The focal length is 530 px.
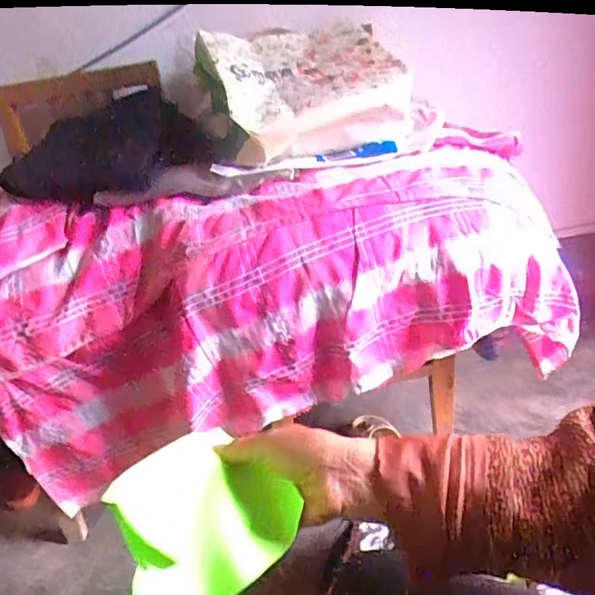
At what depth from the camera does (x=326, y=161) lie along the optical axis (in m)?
0.922

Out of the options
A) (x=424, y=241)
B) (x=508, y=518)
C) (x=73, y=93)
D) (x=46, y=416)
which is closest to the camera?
(x=508, y=518)

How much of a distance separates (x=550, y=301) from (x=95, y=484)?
0.876m

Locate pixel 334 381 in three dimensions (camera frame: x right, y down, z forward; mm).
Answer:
(61, 139, 885)

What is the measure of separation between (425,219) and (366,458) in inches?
20.66

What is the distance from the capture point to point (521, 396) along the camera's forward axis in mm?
1262

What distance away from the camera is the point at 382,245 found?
2.649ft

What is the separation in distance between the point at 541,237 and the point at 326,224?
380 millimetres

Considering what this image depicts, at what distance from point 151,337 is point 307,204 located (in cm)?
34.0

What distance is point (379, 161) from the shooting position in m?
0.925

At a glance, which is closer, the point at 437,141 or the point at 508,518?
the point at 508,518

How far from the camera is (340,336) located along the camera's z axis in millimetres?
845

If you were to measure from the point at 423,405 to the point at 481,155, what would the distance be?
0.552 meters

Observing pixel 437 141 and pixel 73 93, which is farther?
pixel 73 93

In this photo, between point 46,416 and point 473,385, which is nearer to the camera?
point 46,416

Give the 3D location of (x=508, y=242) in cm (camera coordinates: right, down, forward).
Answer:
(33.8, -8.8, 85.4)

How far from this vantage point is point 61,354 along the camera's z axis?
872 mm

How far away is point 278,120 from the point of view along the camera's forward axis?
894 millimetres

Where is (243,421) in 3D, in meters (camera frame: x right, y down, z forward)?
(-0.090, 0.209, 0.899)

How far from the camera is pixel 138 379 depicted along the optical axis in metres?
0.935

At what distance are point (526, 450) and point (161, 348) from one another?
2.150ft

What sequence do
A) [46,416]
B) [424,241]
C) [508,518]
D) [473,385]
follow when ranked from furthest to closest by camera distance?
1. [473,385]
2. [46,416]
3. [424,241]
4. [508,518]

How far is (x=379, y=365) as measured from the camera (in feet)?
2.871
